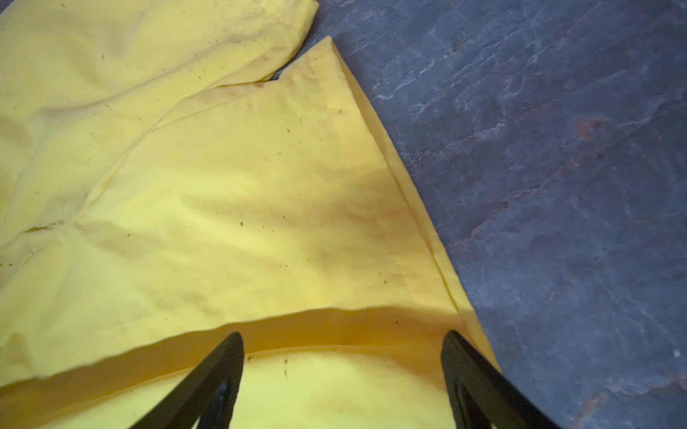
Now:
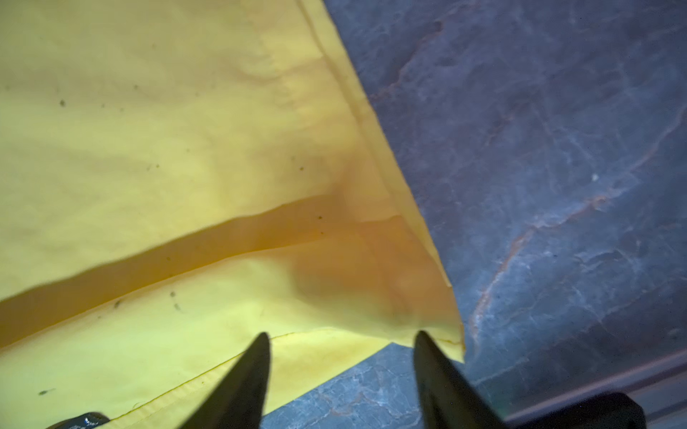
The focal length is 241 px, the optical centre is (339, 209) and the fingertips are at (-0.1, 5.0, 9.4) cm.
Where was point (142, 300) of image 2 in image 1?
[266, 361]
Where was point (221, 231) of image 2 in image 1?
[320, 318]
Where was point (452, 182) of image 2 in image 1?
[517, 326]
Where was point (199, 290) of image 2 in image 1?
[302, 364]
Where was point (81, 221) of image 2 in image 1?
[231, 295]
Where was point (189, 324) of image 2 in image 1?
[284, 390]
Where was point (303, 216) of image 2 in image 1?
[383, 320]
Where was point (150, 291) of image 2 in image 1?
[271, 355]
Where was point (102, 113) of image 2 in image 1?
[261, 231]
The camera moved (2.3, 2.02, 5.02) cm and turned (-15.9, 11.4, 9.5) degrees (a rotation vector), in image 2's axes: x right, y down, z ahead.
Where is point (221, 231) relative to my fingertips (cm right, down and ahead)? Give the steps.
Match in image 1: (320, 318)
Lens distortion: small
Without the rotation = (320, 318) rotated by (15.9, -11.4, -9.5) degrees = (286, 252)
Disparity in x = 286 − 221 = 65 px
Pixels from centre = 286 − 339 = -53 px
Depth = (focal length × move right − pixels from centre × move ahead) ÷ disparity = (241 × 2.3 − (-53) × 5.02) ÷ 65 = (554.3 − (-266.06)) ÷ 65 = 820.36 ÷ 65 = 12.6 cm
Right of the camera = (x − centre x) × depth ÷ focal length = (221 − 339) × 12.6 ÷ 241 = -6.2 cm
Down from the camera = (y − centre y) × depth ÷ focal length = (231 − 209) × 12.6 ÷ 241 = 1.2 cm
From the fingertips = (right, down, depth) − fingertips = (-6.2, 1.2, 12.6) − (-0.1, 5.0, 9.4) = (-6.1, -3.8, 3.2) cm
Between the fingers? no
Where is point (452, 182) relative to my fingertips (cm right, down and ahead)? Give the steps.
Match in image 1: (517, 326)
Lens distortion: small, but non-square pixels can throw off triangulation
Depth by eye ≈ 13.6 cm
Right of the camera = (x − centre x) × depth ÷ focal length = (452 − 339) × 13.6 ÷ 241 = 6.4 cm
Down from the camera = (y − centre y) × depth ÷ focal length = (182 − 209) × 13.6 ÷ 241 = -1.5 cm
From the fingertips = (right, down, depth) − fingertips = (6.4, -1.5, 13.6) − (-0.1, 5.0, 9.4) = (6.5, -6.5, 4.2) cm
Between the fingers? no
